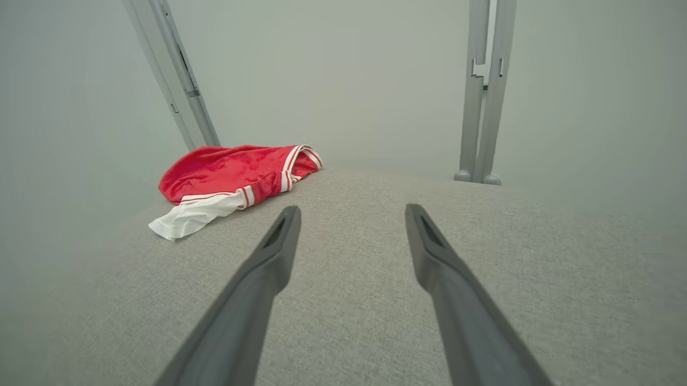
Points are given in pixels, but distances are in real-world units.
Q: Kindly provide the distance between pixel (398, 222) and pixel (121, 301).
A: about 324 millimetres
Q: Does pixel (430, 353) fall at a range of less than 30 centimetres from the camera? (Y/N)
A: Y
